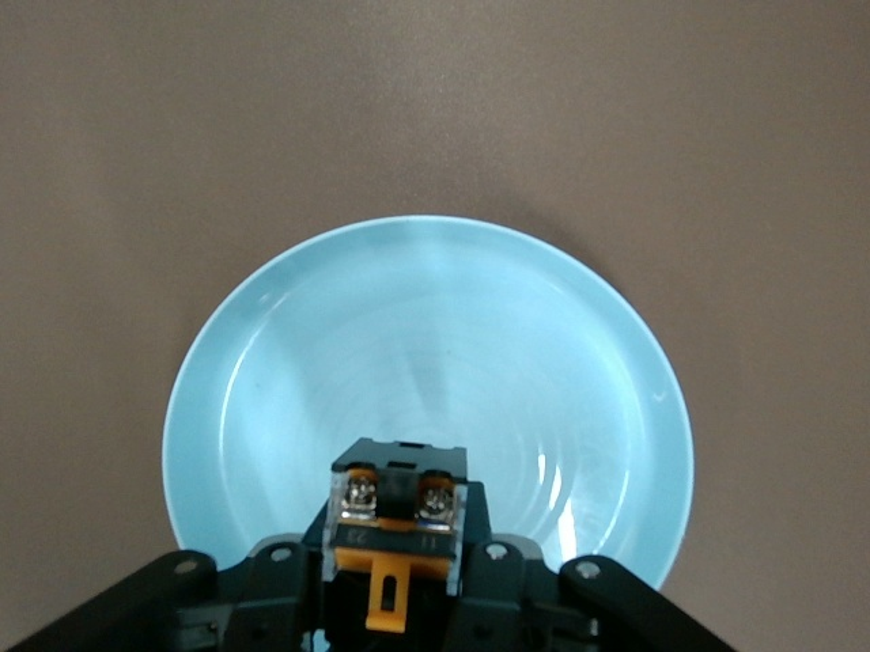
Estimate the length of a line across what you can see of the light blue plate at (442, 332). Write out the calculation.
True size ≈ 17.6 cm
Opposite edges: (176, 385), (684, 407)
Apparent size = √((684 - 176)² + (407 - 385)²) = 508 px
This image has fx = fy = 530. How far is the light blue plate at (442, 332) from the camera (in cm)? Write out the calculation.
Depth = focal length × true size / apparent size = 530 × 17.6 / 508 = 18.4 cm
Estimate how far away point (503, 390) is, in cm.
19.4
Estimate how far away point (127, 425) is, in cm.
20.6
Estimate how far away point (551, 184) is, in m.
0.187
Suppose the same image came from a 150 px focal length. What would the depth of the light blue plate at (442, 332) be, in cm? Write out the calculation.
Depth = focal length × true size / apparent size = 150 × 17.6 / 508 = 5.2 cm
